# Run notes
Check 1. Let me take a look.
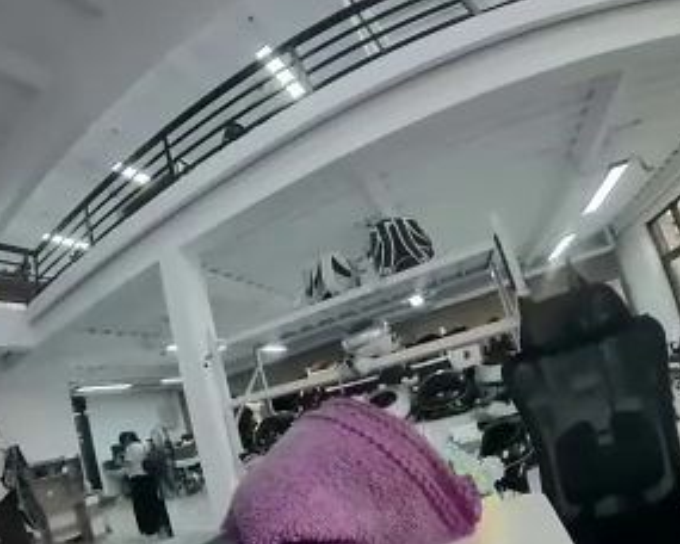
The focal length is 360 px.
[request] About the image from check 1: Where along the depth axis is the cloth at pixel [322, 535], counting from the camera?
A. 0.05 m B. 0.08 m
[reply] B
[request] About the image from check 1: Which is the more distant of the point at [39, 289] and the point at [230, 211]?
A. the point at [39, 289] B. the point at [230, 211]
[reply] A
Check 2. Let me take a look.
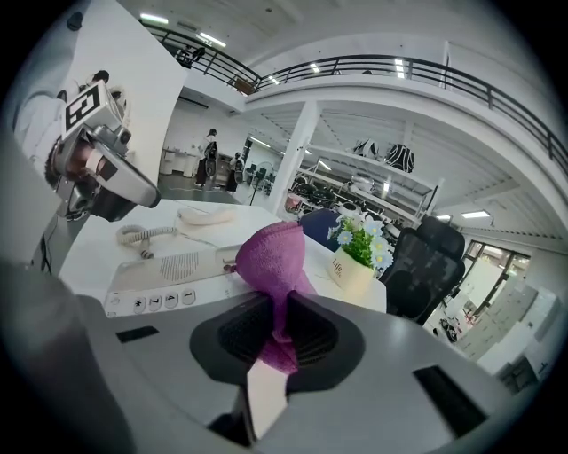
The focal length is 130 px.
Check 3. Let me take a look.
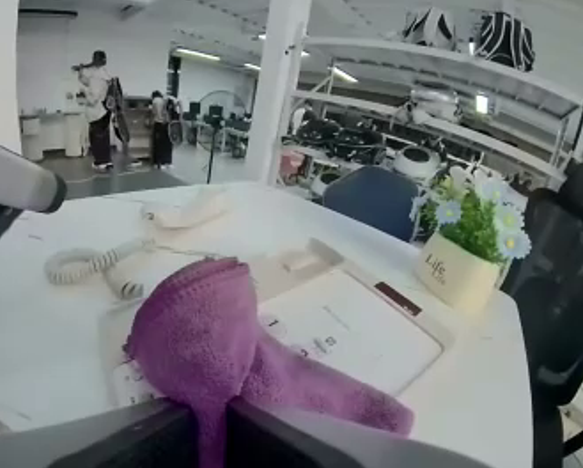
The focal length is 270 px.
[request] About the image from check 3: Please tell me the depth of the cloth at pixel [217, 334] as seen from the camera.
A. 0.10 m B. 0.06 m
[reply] A
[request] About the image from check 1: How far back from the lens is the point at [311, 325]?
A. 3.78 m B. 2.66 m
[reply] B
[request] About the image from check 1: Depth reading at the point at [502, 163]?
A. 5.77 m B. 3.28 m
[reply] B
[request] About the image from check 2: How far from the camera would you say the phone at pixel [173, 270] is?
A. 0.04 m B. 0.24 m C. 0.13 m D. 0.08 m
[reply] C
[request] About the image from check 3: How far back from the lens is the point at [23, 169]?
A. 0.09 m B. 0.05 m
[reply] A
